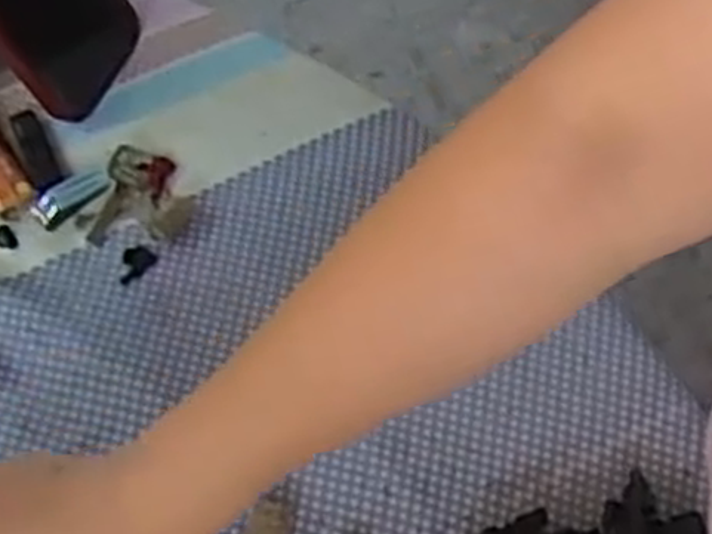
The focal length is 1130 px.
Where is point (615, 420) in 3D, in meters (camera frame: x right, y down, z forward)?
(0.117, 0.069, 0.509)

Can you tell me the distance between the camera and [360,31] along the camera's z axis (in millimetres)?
1723

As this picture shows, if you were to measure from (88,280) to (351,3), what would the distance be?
1.26m

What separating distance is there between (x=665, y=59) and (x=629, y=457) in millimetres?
237

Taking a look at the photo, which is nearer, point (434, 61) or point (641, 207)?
point (641, 207)

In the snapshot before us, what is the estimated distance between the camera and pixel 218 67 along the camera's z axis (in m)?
0.62

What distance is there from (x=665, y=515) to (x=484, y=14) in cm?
133.4

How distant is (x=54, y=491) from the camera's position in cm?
42.5

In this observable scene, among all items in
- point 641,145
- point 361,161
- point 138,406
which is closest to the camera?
point 641,145

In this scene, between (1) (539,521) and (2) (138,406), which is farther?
(2) (138,406)

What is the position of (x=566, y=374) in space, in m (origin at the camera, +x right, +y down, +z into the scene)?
(0.096, 0.049, 0.515)

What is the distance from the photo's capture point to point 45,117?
61.6 cm

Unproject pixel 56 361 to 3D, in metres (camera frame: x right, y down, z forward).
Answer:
(-0.135, 0.042, 0.540)

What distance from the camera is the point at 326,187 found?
586 mm

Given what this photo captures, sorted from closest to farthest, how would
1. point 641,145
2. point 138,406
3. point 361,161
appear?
point 641,145, point 138,406, point 361,161

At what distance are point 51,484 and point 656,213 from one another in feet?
0.78

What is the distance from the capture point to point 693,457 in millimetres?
496

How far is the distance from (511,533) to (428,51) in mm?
1310

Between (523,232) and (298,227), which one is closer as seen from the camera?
(523,232)

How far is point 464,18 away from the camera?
1709 mm

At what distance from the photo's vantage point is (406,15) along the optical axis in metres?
1.73

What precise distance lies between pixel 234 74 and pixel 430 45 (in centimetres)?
113.2

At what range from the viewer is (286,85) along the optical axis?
60.3 cm
